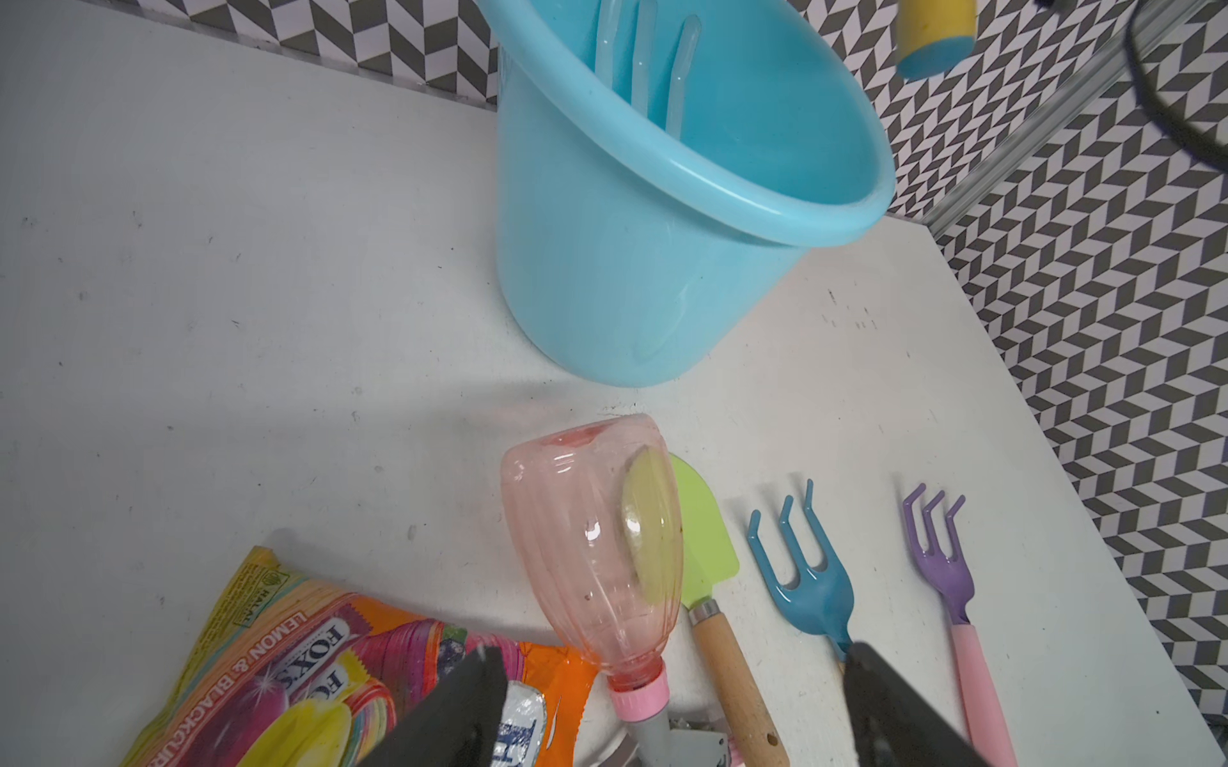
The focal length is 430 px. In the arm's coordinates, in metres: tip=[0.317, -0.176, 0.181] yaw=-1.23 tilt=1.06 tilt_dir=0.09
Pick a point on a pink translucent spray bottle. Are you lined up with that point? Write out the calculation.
Pink translucent spray bottle: pixel (590, 491)
Going straight down, the gripper lands at: (515, 668)
Offset right in the picture ≈ 0.012 m
Offset up in the picture ≈ 0.066 m
Picture right, in the arm's axes = (cos(yaw), sin(yaw)) = (cos(-1.23), sin(-1.23)) = (0.334, -0.942)
Picture up, in the arm's axes = (-sin(yaw), cos(yaw)) = (0.942, 0.334)
Move = offset right × picture right + offset up × picture up = 0.012 × (0.334, -0.942) + 0.066 × (0.942, 0.334) = (0.066, 0.011) m
Target = tip + move = (0.317, -0.176) + (0.066, 0.011) = (0.383, -0.165) m
Distance to move = √(0.066² + 0.011²) = 0.067 m
Lined up (within 0.02 m)? 0.067 ≥ 0.02, so no
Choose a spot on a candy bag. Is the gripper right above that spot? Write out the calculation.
Candy bag: pixel (313, 664)
Going straight down, the gripper lands at: (515, 668)
Offset right in the picture ≈ -0.086 m
Offset up in the picture ≈ 0.000 m
Picture right, in the arm's axes = (cos(yaw), sin(yaw)) = (cos(-1.23), sin(-1.23)) = (0.334, -0.942)
Picture up, in the arm's axes = (-sin(yaw), cos(yaw)) = (0.942, 0.334)
Move = offset right × picture right + offset up × picture up = -0.086 × (0.334, -0.942) + 0.000 × (0.942, 0.334) = (-0.029, 0.081) m
Target = tip + move = (0.317, -0.176) + (-0.029, 0.081) = (0.288, -0.095) m
Distance to move = √((-0.029)² + 0.081²) = 0.086 m
Lined up (within 0.02 m)? 0.086 ≥ 0.02, so no
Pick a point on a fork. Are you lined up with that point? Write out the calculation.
Fork: pixel (944, 571)
Going straight down, the gripper lands at: (515, 668)
Offset right in the picture ≈ 0.355 m
Offset up in the picture ≈ 0.074 m
Picture right, in the arm's axes = (cos(yaw), sin(yaw)) = (cos(-1.23), sin(-1.23)) = (0.334, -0.942)
Picture up, in the arm's axes = (-sin(yaw), cos(yaw)) = (0.942, 0.334)
Move = offset right × picture right + offset up × picture up = 0.355 × (0.334, -0.942) + 0.074 × (0.942, 0.334) = (0.188, -0.310) m
Target = tip + move = (0.317, -0.176) + (0.188, -0.310) = (0.505, -0.486) m
Distance to move = √(0.188² + (-0.310)²) = 0.363 m
Lined up (within 0.02 m)? 0.363 ≥ 0.02, so no
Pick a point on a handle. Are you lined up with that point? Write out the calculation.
Handle: pixel (982, 709)
Going straight down, the gripper lands at: (515, 668)
Offset right in the picture ≈ 0.342 m
Offset up in the picture ≈ -0.023 m
Picture right, in the arm's axes = (cos(yaw), sin(yaw)) = (cos(-1.23), sin(-1.23)) = (0.334, -0.942)
Picture up, in the arm's axes = (-sin(yaw), cos(yaw)) = (0.942, 0.334)
Move = offset right × picture right + offset up × picture up = 0.342 × (0.334, -0.942) + (-0.023) × (0.942, 0.334) = (0.093, -0.330) m
Target = tip + move = (0.317, -0.176) + (0.093, -0.330) = (0.410, -0.506) m
Distance to move = √(0.093² + (-0.330)²) = 0.343 m
Lined up (within 0.02 m)? 0.343 ≥ 0.02, so no
